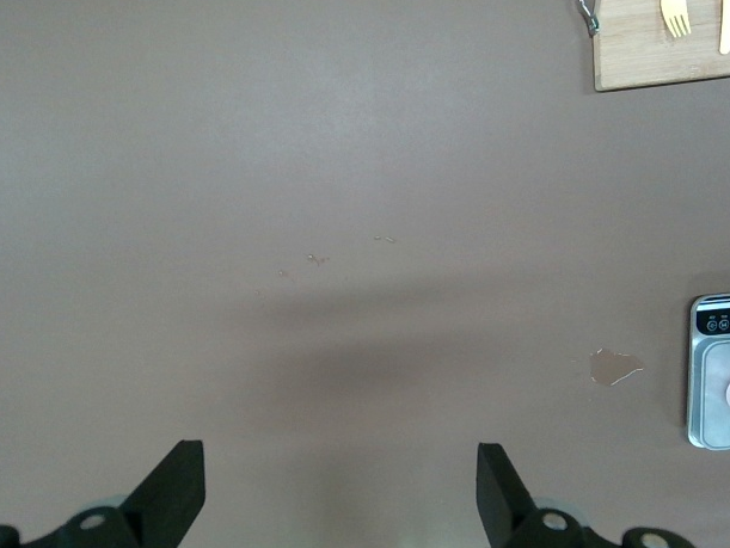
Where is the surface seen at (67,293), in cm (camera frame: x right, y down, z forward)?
(-37.1, 2.4, 57.7)

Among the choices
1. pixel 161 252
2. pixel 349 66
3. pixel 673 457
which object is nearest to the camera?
pixel 349 66

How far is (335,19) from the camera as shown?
0.51 metres

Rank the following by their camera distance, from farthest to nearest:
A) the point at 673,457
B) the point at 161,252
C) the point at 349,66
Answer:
the point at 673,457
the point at 161,252
the point at 349,66

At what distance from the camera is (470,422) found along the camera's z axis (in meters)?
0.60

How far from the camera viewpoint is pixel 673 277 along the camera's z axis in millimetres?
562

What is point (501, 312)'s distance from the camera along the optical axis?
0.57 metres

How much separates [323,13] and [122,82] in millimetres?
241

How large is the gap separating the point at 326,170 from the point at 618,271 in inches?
14.80

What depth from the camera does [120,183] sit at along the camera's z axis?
1.809ft

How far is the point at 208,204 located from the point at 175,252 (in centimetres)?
7.3

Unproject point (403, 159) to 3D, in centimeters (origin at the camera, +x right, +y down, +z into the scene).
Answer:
(4.5, -13.4, 54.2)

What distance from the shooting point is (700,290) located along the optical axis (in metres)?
0.56

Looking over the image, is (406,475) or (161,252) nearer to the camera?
(161,252)

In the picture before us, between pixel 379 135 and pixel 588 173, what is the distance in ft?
0.82

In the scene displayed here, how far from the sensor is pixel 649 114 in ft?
1.73

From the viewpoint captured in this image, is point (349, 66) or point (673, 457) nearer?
point (349, 66)

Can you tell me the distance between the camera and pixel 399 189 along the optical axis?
548 millimetres

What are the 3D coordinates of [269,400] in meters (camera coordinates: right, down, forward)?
(-0.124, 0.164, 0.600)

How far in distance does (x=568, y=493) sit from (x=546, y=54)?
56.1 centimetres

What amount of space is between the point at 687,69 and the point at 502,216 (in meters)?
0.26

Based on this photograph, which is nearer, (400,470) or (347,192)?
(347,192)

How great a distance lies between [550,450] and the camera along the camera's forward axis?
0.61 metres
